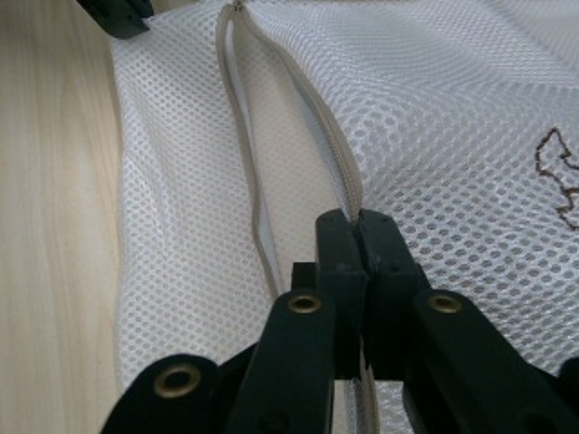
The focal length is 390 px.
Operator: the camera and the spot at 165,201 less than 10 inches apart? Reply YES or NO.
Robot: YES.
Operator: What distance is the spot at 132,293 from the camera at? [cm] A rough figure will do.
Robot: 20
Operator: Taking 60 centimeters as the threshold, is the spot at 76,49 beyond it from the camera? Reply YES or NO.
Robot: NO.
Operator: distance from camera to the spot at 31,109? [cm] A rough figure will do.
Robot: 24
